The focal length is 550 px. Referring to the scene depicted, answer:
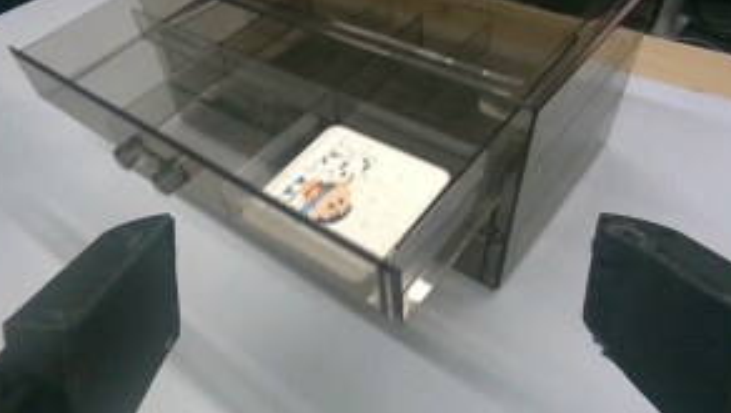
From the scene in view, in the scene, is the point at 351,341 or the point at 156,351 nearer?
the point at 156,351

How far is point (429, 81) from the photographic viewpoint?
0.21 meters

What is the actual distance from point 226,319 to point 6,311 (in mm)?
115

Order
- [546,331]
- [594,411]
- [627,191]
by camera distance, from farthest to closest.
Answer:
[627,191] > [546,331] > [594,411]

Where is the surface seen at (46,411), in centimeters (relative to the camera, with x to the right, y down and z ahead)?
(-3.8, 2.5, 6.2)

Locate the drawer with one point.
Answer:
(216, 148)

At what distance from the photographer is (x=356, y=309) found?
0.831 ft

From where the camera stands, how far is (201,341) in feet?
0.80

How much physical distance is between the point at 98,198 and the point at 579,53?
0.27 m

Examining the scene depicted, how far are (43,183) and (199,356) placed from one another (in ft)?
0.57

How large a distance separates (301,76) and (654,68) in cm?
30.1

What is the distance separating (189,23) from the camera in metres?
0.29

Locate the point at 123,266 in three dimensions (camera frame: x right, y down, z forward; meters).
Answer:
(-0.034, 0.008, 0.075)

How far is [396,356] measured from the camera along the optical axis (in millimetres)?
236

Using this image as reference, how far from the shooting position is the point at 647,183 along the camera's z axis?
29.9 cm

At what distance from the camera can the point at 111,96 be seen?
0.28 metres

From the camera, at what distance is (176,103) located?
0.27m

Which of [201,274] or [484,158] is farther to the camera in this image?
[201,274]
